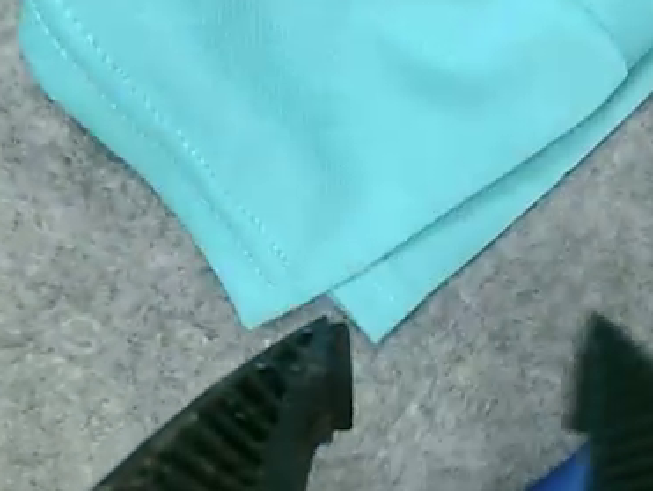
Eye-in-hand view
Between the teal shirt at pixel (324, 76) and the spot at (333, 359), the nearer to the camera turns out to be the spot at (333, 359).
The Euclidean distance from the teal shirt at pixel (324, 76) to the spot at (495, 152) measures 1.8 inches.
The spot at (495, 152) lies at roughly 7.4 inches from the camera.
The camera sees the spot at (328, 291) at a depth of 7.5 inches.
